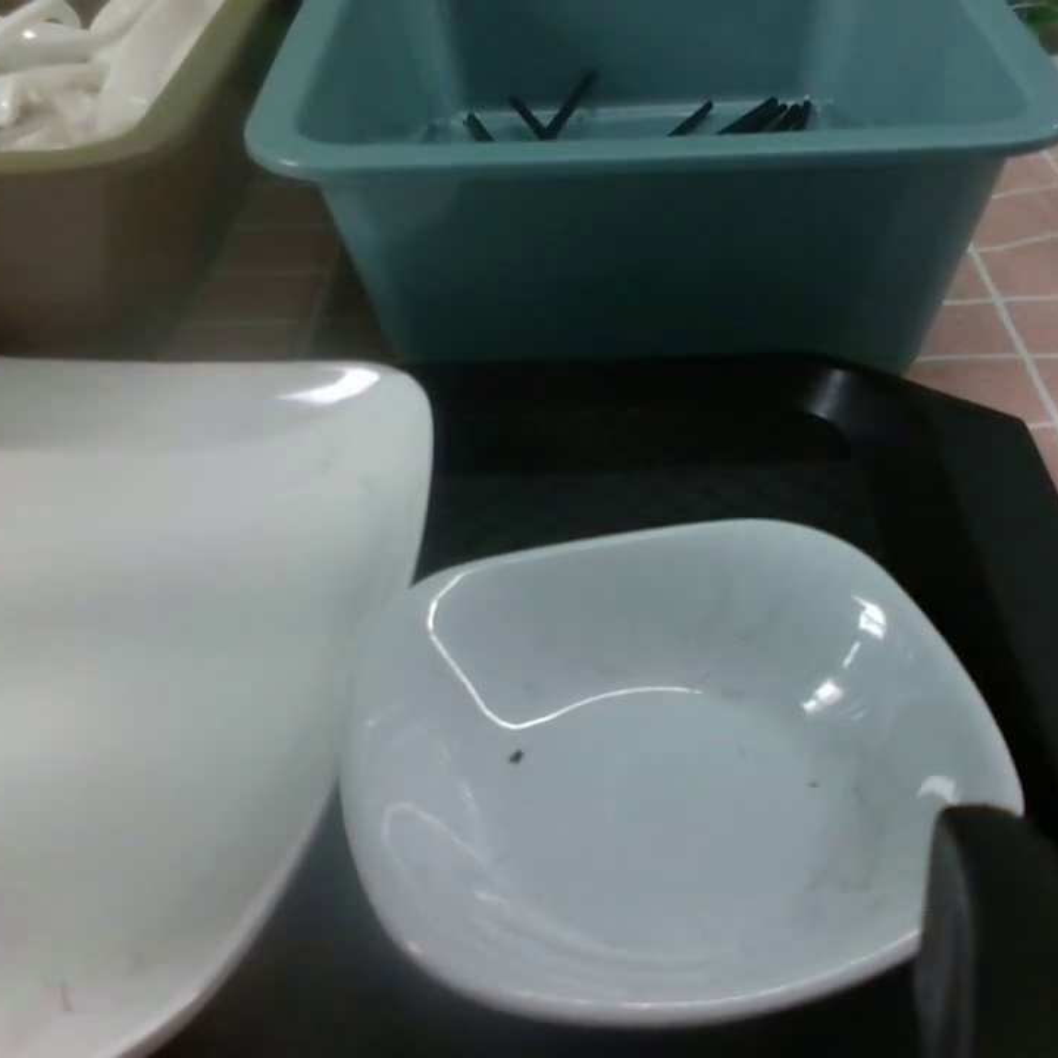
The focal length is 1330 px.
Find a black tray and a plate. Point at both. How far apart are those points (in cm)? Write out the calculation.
Black tray: pixel (588, 450), depth ~ 40.3 cm
Plate: pixel (673, 729), depth ~ 31.1 cm
Offset in the image plane ~ 7.6 cm
Depth offset = 40.3 - 31.1 = 9.2 cm
Total distance = sqrt(offset in the image plane**2 + depth offset**2) = sqrt(7.6**2 + 9.2**2) = 11.9 cm
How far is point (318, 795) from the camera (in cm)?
27.7
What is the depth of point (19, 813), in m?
0.297
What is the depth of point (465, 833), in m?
0.284
